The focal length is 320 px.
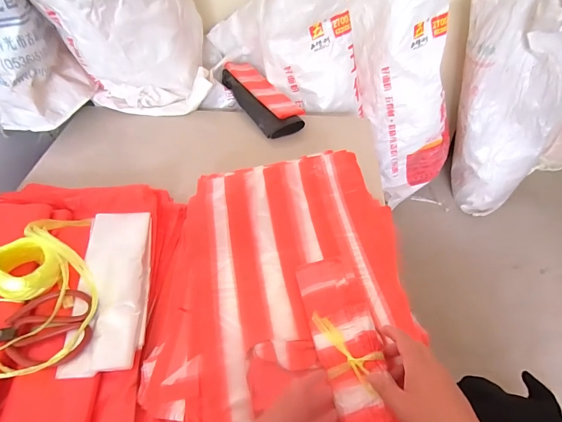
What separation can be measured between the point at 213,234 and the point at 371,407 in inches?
13.67

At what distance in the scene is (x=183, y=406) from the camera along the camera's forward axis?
41.1 cm

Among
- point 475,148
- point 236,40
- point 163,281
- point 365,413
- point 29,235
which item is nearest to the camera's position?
point 365,413

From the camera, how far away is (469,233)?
1.133 m

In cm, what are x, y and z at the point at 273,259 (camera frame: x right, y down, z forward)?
(-1.3, 8.2, 54.8)

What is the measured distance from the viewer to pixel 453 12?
3.423 feet

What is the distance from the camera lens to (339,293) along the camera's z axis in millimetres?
480

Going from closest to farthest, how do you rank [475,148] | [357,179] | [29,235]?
[29,235]
[357,179]
[475,148]

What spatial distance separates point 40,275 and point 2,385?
0.471 ft

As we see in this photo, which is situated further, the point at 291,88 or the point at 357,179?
the point at 291,88

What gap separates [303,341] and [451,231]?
0.891 meters

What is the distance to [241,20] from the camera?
89.3cm

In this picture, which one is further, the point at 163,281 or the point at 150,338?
the point at 163,281

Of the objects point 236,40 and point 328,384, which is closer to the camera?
point 328,384

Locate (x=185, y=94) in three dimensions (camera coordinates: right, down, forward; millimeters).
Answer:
(-262, -317, 887)

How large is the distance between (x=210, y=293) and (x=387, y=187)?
80.5 cm

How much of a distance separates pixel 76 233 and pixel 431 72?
3.102ft

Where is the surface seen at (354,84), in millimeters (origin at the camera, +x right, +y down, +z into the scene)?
(205, -352, 902)

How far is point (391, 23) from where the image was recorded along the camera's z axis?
2.711ft

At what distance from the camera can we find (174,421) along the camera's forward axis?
0.415 meters

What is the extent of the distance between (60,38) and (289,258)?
0.722 metres

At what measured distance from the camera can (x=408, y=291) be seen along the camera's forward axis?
0.984 meters

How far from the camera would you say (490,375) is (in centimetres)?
81.8
